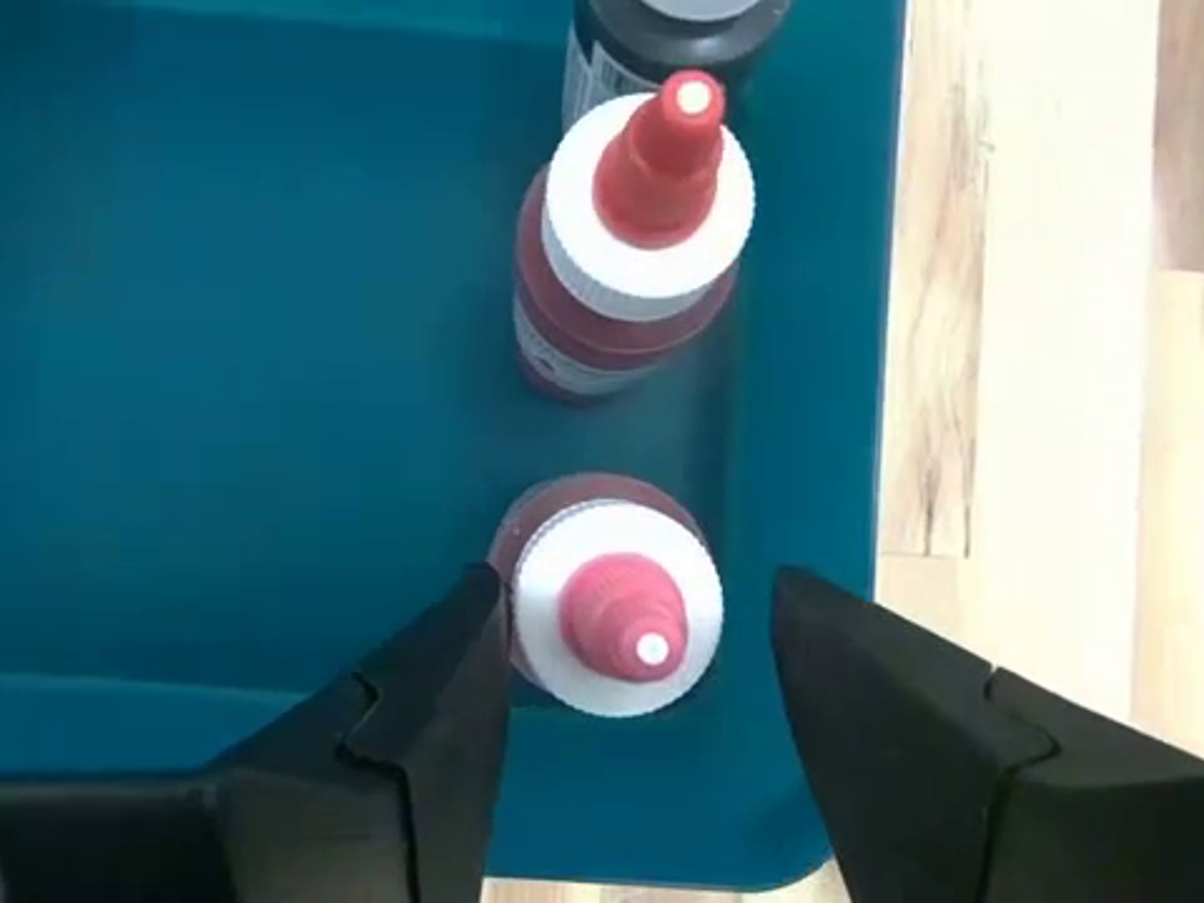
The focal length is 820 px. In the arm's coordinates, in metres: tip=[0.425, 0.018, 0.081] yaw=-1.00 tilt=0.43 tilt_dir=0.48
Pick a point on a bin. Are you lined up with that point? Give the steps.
Bin: pixel (136, 377)
Spot straight below the gripper: (644, 594)
Offset right in the image ≈ -0.113 m
Offset up in the image ≈ 0.043 m
Image right, in the arm's axes = (cos(yaw), sin(yaw)) = (cos(-1.00), sin(-1.00)) = (0.540, -0.841)
Image up, in the arm's axes = (-sin(yaw), cos(yaw)) = (0.841, 0.540)
Move = offset right × image right + offset up × image up = -0.113 × (0.540, -0.841) + 0.043 × (0.841, 0.540) = (-0.025, 0.118) m
Goal = tip + move = (0.425, 0.018) + (-0.025, 0.118) = (0.400, 0.136) m
Distance to move = √((-0.025)² + 0.118²) = 0.121 m
Lined up (within 0.02 m)? 0.121 ≥ 0.02, so no
